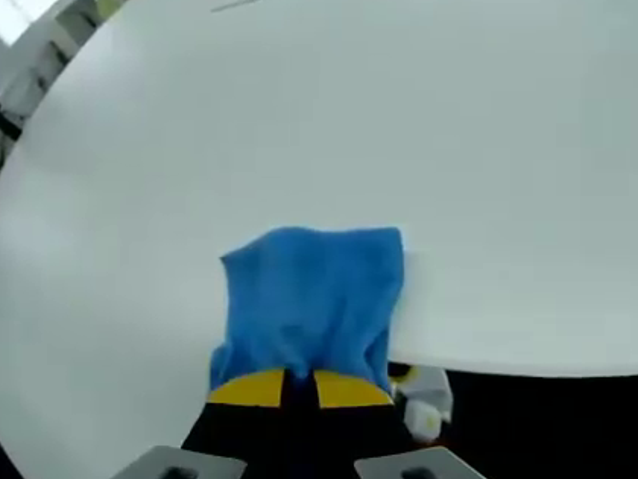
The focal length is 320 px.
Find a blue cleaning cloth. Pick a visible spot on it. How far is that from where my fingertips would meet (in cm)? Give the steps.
Where the fingertips would meet: at (308, 356), depth ≈ 12.8 cm
Blue cleaning cloth: at (312, 292), depth ≈ 11.2 cm
Ahead = object depth - fingertip depth = 11.2 - 12.8 = -1.6 cm
Right of the fingertips ≈ 0.0 cm
Down from the fingertips ≈ -3.2 cm
Total distance = √(ahead² + right² + down²) = √((-1.6)² + 0.0² + (-3.2)²) = 3.6 cm
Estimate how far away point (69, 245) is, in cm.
24.4
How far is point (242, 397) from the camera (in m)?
0.09
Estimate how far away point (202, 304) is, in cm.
17.1
